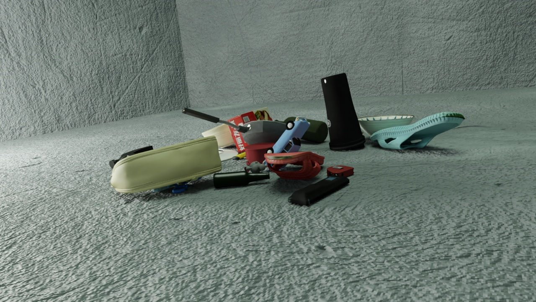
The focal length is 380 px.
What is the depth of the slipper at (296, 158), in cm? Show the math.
Edge pixels: (265, 160), (324, 160)
Real span parallel to the image plane ≈ 13.0 cm
Span in pixels = 324 − 265 = 59 px
Depth = focal length × real span / span in pixels = 380 × 13.0 / 59 = 83.7 cm
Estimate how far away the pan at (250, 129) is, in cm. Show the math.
Edge pixels: (182, 112), (294, 127)
Real span parallel to the image plane ≈ 31.8 cm
Span in pixels = √((294 − 182)² + (127 − 112)²) = 113 px
Depth = focal length × real span / span in pixels = 380 × 31.8 / 113 = 106.9 cm
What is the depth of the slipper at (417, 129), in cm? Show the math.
Edge pixels: (373, 142), (464, 116)
Real span parallel to the image plane ≈ 25.1 cm
Span in pixels = √((464 − 373)² + (142 − 116)²) = 95 px
Depth = focal length × real span / span in pixels = 380 × 25.1 / 95 = 100.4 cm
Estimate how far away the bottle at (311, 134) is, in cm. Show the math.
Edge pixels: (280, 122), (328, 129)
Real span parallel to the image plane ≈ 16.3 cm
Span in pixels = √((328 − 280)² + (129 − 122)²) = 49 px
Depth = focal length × real span / span in pixels = 380 × 16.3 / 49 = 126.4 cm
